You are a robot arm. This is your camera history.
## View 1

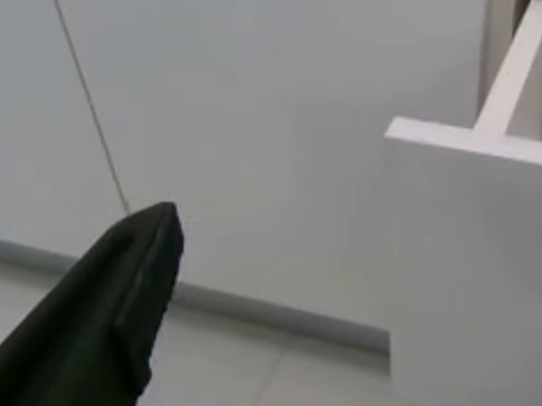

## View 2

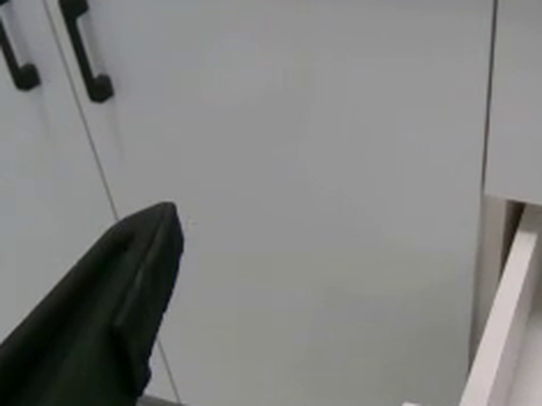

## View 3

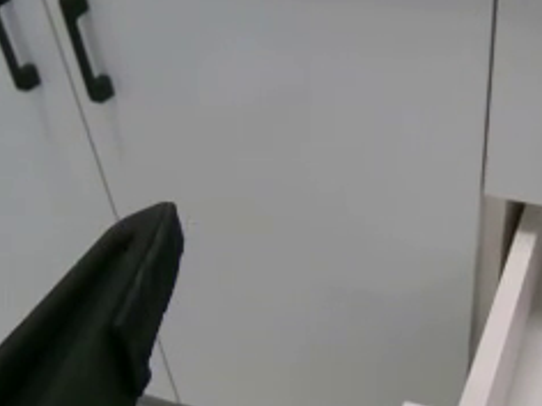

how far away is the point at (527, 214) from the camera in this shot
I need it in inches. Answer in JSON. {"result_in": 24.6}
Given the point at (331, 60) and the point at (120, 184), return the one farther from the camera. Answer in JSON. {"result": "point at (120, 184)"}
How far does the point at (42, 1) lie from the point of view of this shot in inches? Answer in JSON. {"result_in": 27.6}
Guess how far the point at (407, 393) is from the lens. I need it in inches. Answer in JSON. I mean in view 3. {"result_in": 30.9}
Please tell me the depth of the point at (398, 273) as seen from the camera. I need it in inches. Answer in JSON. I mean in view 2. {"result_in": 27.3}
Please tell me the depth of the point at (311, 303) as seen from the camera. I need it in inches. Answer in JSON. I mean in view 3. {"result_in": 30.3}
